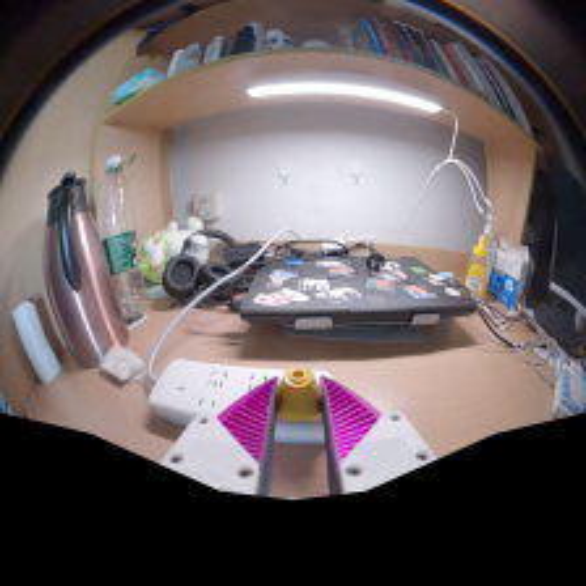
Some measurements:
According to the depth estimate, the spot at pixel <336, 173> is 624 millimeters from the camera.
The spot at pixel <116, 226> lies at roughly 298 millimeters from the camera.
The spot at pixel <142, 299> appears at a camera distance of 376 millimeters.
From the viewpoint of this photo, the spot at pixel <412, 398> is 207 millimeters away.
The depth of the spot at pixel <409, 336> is 310 millimeters.
